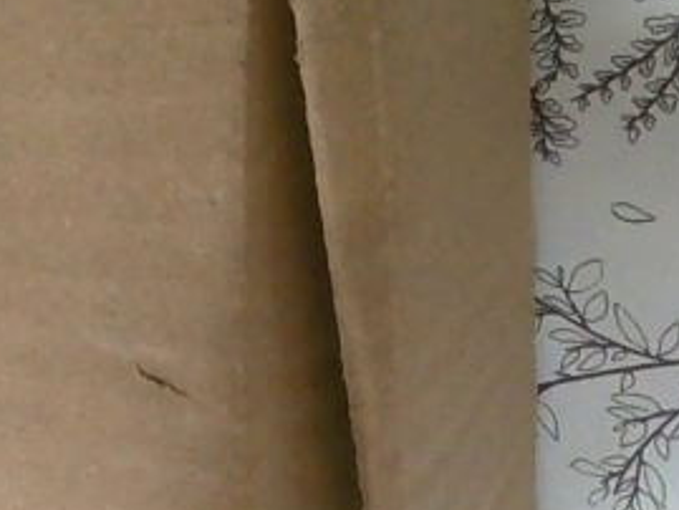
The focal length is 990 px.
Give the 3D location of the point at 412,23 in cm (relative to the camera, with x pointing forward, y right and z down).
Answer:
(10.3, 0.7, -2.3)

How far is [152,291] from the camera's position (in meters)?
0.097

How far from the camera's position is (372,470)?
101 mm

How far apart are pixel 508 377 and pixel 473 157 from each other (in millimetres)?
35

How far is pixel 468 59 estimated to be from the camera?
119 millimetres

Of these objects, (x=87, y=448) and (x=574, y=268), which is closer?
(x=87, y=448)

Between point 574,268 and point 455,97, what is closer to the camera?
point 455,97

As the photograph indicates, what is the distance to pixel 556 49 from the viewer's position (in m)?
0.140

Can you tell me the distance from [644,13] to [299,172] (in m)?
0.062

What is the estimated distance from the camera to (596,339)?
151mm

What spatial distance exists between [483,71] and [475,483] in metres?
0.052

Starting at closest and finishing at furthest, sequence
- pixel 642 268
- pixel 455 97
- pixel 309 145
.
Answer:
pixel 309 145 → pixel 455 97 → pixel 642 268

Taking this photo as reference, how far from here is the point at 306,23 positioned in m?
0.088

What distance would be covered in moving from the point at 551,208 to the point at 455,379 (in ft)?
0.124

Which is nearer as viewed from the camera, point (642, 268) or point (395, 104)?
point (395, 104)

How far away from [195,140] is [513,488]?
0.081 metres

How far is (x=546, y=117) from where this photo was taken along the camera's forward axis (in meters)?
0.143

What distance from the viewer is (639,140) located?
0.138 m

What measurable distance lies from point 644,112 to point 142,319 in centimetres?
7.5

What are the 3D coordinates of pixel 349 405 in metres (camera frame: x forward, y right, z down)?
(0.100, 0.001, 0.015)

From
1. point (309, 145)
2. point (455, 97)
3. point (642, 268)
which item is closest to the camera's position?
point (309, 145)

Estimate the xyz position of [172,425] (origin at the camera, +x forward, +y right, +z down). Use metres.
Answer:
(0.098, -0.017, 0.017)

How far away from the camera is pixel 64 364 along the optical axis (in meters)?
0.105
